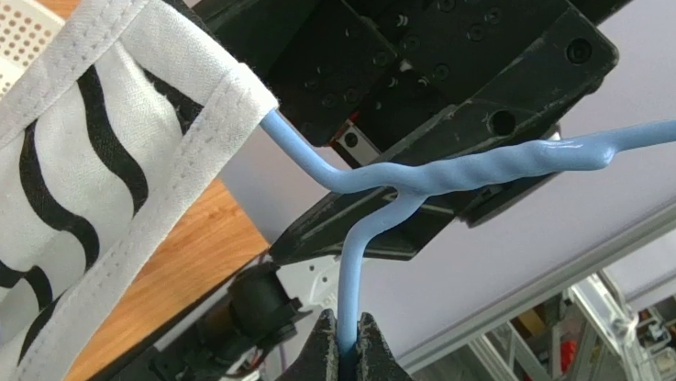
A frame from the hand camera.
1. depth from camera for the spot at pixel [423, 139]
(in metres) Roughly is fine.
Maybe 0.18 m.
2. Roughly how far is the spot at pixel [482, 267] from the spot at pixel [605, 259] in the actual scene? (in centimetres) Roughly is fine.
The distance is about 17 cm.
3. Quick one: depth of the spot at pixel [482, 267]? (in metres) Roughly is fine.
I'd say 0.89 m.
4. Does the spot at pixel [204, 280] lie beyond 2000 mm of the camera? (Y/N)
N.
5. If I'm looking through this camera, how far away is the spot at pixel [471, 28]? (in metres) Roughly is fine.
It's about 0.21 m away.
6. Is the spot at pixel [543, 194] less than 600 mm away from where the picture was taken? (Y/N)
N.
